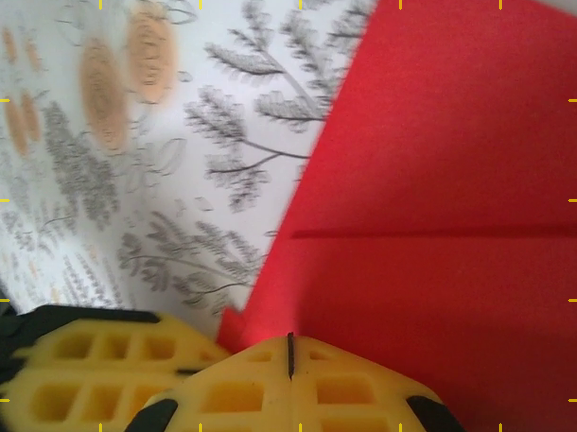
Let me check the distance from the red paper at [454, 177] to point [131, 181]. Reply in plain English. About 0.120m apart.
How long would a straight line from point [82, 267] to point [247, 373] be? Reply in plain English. That's roughly 0.185m.
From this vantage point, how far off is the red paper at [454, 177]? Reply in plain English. Its depth is about 0.060m.
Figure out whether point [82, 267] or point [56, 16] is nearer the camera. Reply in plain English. The nearer one is point [56, 16].
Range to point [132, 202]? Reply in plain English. Approximately 0.146m.
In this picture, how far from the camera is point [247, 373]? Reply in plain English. Roughly 0.071m from the viewpoint.
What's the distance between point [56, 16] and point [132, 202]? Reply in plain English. Best guess: 0.086m.
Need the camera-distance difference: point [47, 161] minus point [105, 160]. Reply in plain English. by 0.056m
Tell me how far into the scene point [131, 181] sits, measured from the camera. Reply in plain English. Somewhere near 0.142m.
